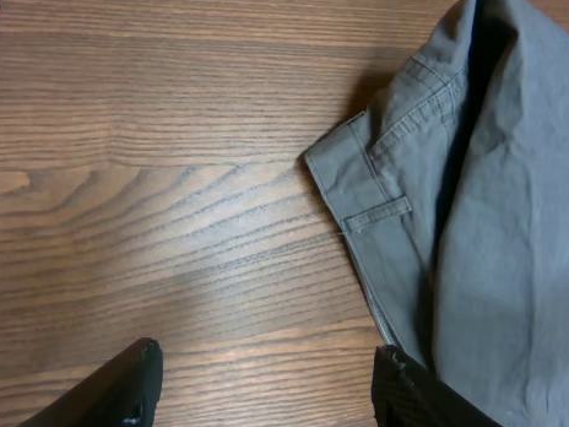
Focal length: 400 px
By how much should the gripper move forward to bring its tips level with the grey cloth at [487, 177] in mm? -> 152 mm.
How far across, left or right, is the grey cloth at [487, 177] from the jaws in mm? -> 130 mm right.
